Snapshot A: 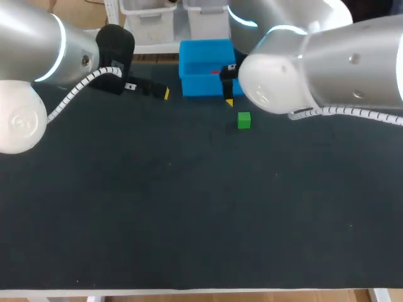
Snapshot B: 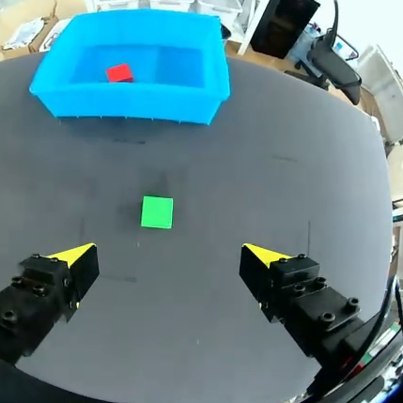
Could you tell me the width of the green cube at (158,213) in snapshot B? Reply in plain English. roughly 30 millimeters
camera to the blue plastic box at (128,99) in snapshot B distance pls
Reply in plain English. Looks like 200 millimeters.
